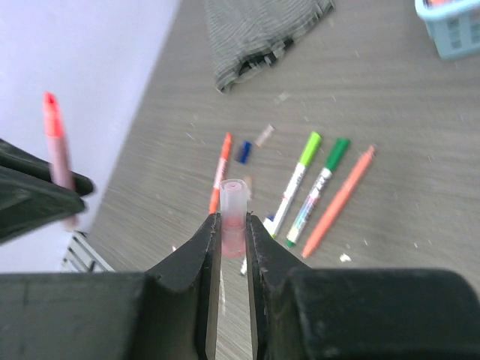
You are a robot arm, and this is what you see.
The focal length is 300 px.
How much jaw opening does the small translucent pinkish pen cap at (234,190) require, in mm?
11 millimeters
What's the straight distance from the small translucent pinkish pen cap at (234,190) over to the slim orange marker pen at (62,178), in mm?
133 millimeters
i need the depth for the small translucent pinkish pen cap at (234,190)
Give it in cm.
12.9 centimeters
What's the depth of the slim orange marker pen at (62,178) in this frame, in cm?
19.6 centimeters
